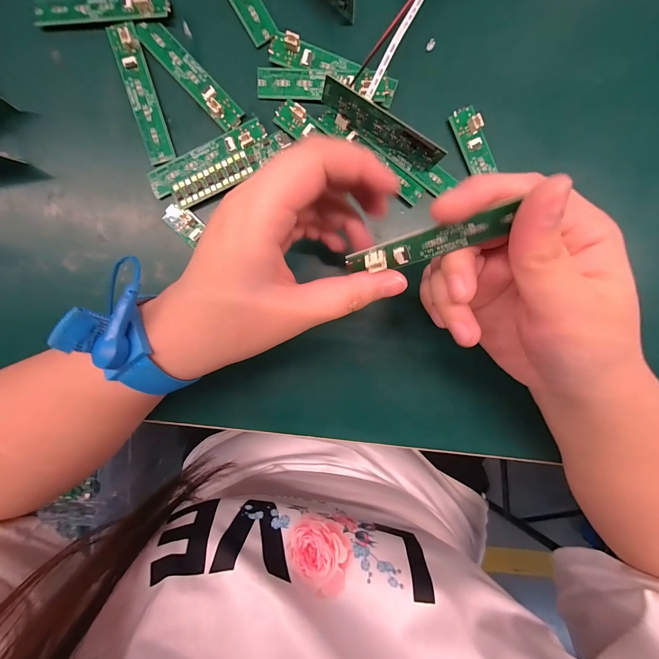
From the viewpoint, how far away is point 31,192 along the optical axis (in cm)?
19.6

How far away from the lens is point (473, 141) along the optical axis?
0.20 m

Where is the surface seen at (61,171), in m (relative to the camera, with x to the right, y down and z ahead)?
(-0.184, -0.108, 0.200)

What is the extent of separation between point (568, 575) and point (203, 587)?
26.4cm

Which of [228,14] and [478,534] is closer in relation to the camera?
[228,14]

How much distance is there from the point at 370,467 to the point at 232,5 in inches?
14.76

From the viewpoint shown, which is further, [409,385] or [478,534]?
[478,534]

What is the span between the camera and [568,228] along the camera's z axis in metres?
0.12

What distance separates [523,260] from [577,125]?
0.18 metres

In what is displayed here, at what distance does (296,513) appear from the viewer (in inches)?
7.51

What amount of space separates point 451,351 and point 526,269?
11.2cm

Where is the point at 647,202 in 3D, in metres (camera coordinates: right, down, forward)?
(0.229, -0.092, 0.210)

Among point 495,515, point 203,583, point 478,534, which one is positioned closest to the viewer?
point 203,583

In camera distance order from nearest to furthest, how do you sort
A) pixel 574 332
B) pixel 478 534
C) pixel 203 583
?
pixel 574 332, pixel 203 583, pixel 478 534

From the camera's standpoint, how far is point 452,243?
125 mm

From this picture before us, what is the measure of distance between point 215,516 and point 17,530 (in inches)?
4.96

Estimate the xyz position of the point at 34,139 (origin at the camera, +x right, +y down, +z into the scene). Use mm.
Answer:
(-198, -128, 196)

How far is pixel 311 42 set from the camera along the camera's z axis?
7.54 inches

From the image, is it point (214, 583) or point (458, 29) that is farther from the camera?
point (458, 29)

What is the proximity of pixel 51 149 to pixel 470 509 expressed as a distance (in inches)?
20.39

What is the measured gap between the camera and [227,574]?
15.5 cm

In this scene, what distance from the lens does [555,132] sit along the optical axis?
20.2 cm

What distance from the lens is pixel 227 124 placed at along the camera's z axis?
192mm
